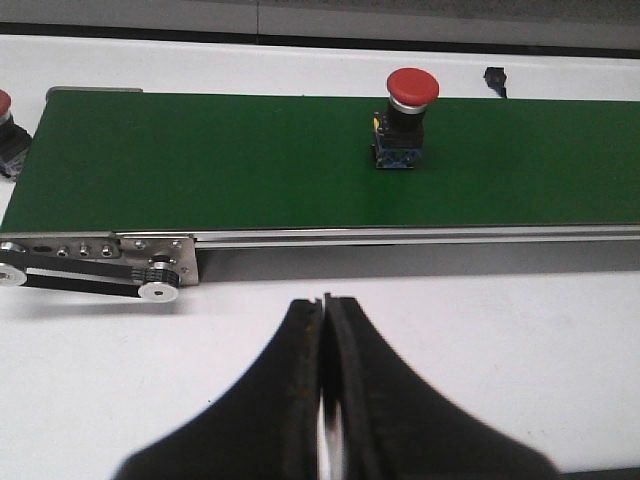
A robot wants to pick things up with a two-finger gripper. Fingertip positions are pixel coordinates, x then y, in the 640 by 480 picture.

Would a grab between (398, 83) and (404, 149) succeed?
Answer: Yes

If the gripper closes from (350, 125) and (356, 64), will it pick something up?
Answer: No

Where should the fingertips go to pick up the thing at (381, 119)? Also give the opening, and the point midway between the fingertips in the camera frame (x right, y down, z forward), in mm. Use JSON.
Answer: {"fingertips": [[366, 115], [441, 116]], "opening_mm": 59, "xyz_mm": [64, -78, 374]}

